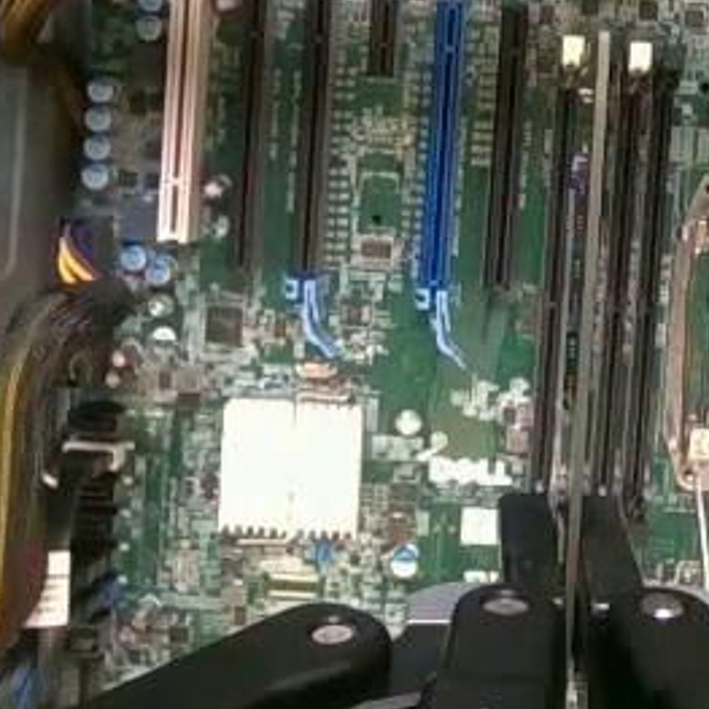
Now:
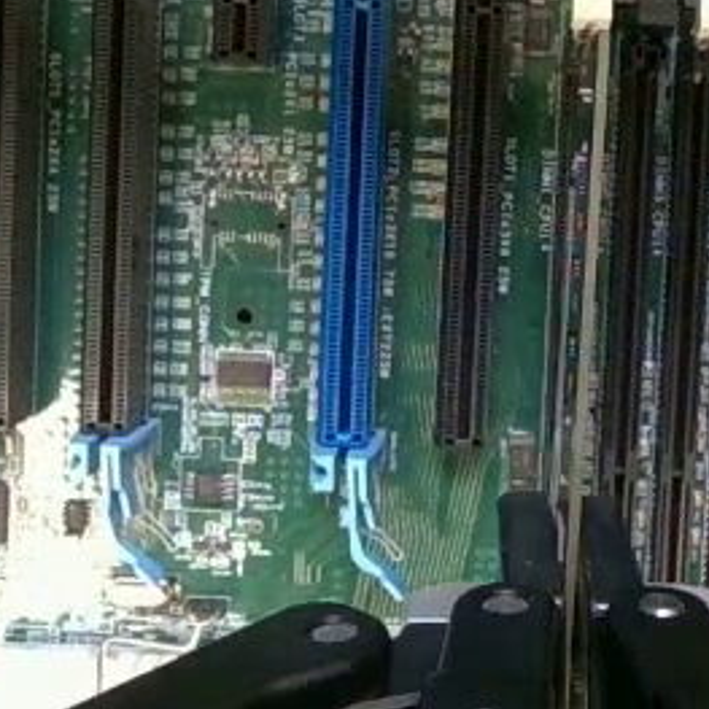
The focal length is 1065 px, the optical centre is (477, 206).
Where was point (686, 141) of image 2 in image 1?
[624, 126]
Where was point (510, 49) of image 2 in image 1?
[528, 73]
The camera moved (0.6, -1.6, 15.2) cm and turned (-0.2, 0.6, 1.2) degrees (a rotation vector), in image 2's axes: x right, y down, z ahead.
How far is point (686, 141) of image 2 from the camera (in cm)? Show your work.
Match in image 1: (624, 126)
Lens distortion: small
Without the rotation = (624, 126) rotated by (0.2, -0.6, -1.2) degrees = (611, 119)
Disparity in x = 611 - 686 = -75 px
Pixels from centre = 611 - 477 = 134 px
Depth = (focal length × move right - pixels from centre × move ahead) / disparity = (1065 × 0.6 - 134 × 15.2) / (-75) = (639 - 2036.8) / (-75) = -1397.8 / (-75) = 18.6 cm
